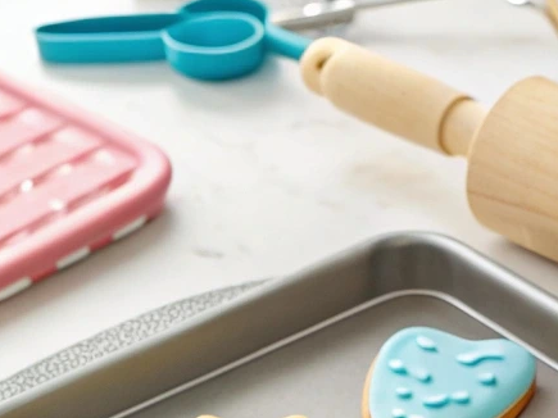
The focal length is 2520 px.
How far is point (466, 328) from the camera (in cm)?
92.7
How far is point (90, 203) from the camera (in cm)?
98.9
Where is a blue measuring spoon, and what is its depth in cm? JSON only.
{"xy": [178, 37], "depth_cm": 109.8}
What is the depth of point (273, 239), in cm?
99.5
